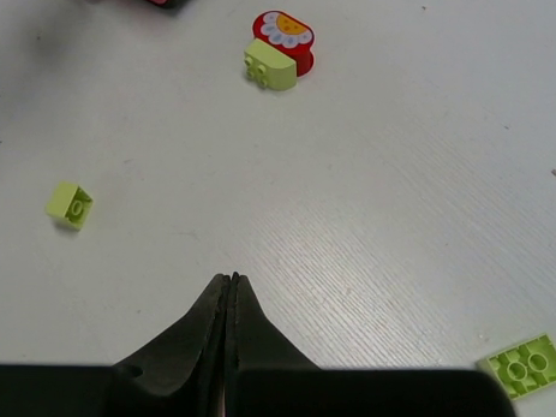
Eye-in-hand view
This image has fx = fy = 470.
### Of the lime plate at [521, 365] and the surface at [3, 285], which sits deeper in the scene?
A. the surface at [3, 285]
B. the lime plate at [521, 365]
A

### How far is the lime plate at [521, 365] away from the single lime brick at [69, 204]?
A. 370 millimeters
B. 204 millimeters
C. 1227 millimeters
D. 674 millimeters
A

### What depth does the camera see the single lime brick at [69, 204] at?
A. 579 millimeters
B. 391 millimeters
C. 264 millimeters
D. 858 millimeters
B

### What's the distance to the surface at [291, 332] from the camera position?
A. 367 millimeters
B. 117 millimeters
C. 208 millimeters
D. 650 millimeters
A

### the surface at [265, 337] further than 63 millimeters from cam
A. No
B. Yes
B

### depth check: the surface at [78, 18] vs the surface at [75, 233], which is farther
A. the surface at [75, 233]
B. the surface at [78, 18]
B

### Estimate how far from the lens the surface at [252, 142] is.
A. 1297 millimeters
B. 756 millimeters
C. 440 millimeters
C

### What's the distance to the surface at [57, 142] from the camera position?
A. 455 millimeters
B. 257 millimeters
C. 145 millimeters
A

